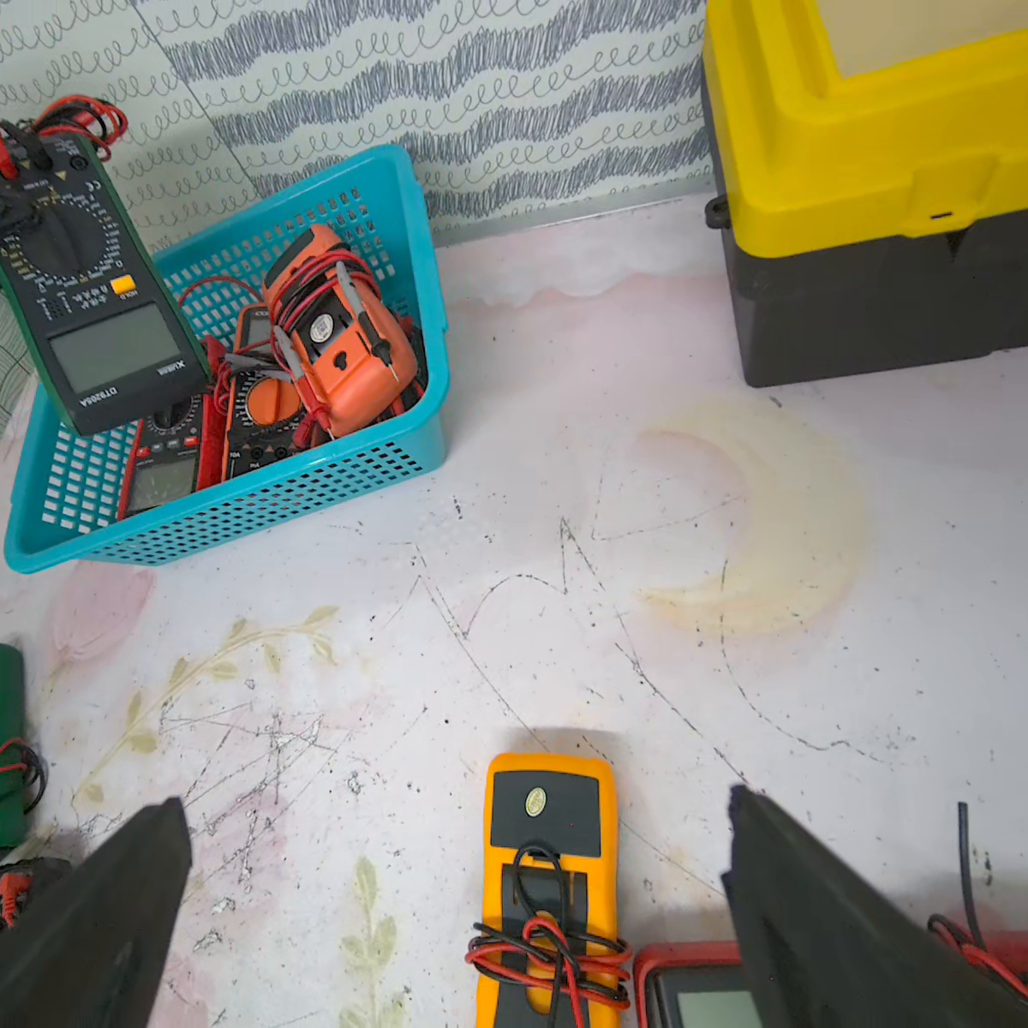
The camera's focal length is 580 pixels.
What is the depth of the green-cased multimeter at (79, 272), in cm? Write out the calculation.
True span ~ 16.2 cm
Edges: (26, 159), (146, 415)
Span in the image = sqrt((146 - 26)**2 + (415 - 159)**2) = 283 px
Distance from the camera = focal length * true span / span in the image = 580 * 16.2 / 283 = 33.2 cm
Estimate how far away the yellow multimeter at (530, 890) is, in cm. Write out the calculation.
True span ~ 6.4 cm
Edges: (483, 890), (615, 890)
Span in the image = 615 - 483 = 132 px
Distance from the camera = focal length * true span / span in the image = 580 * 6.4 / 132 = 28.1 cm
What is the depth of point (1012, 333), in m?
0.321
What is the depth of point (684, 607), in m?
0.346
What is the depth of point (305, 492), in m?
0.415
